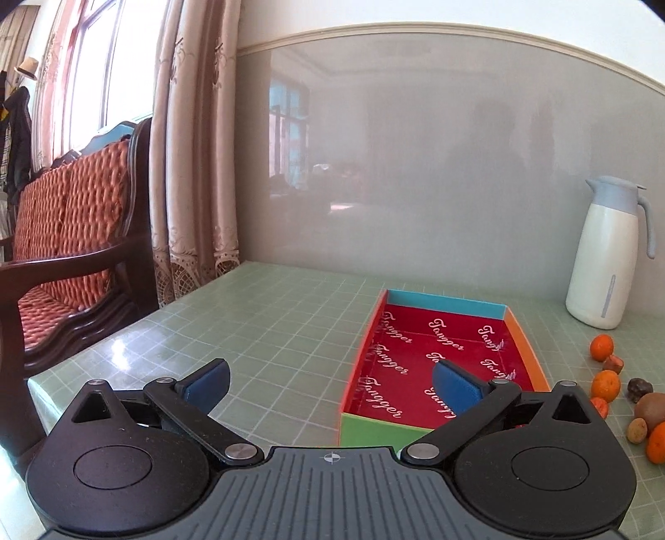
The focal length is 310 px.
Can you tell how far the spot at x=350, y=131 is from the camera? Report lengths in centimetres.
57.3 centimetres

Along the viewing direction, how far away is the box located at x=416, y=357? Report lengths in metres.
0.344 metres

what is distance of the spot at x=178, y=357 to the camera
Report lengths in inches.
12.7 inches

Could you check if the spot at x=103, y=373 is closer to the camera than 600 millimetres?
yes

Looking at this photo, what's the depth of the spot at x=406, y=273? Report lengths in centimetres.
62.2 centimetres

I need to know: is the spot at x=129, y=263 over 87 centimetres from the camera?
no

